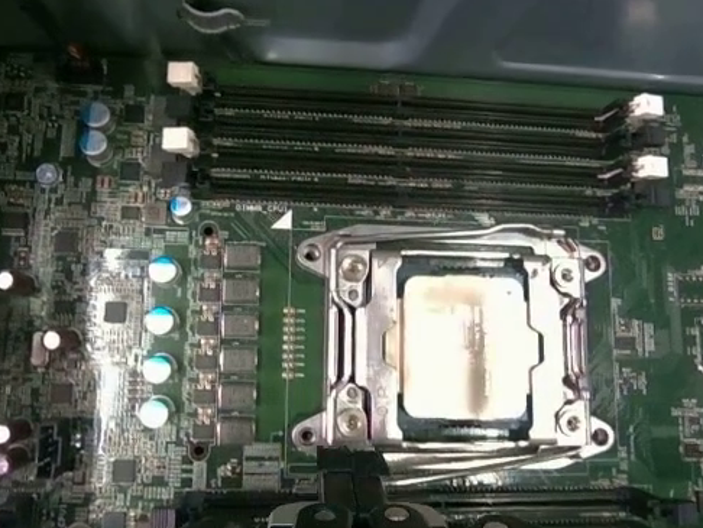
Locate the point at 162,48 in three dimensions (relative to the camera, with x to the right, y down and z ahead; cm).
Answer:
(-6.2, -7.0, 18.1)

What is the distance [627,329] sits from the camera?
19.8 cm

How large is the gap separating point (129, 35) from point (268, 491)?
147mm

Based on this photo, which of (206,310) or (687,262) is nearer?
(206,310)

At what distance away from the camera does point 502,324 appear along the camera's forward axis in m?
0.182

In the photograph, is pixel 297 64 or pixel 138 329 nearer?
pixel 138 329

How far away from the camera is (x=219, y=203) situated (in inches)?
7.08

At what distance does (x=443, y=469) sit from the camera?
17.9cm

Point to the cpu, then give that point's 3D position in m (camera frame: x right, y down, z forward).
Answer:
[462, 343], at (0.034, 0.024, 0.179)

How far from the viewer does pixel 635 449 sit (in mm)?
193

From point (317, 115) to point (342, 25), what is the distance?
0.029 meters

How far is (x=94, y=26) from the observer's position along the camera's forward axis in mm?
167

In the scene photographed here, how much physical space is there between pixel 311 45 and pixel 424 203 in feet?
0.209

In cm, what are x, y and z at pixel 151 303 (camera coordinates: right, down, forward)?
(-6.2, 1.2, 17.3)

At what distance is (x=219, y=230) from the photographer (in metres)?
0.179

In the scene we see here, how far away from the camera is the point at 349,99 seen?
18.9cm

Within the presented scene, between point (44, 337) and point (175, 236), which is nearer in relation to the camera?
point (44, 337)

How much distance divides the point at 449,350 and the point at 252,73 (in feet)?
0.362
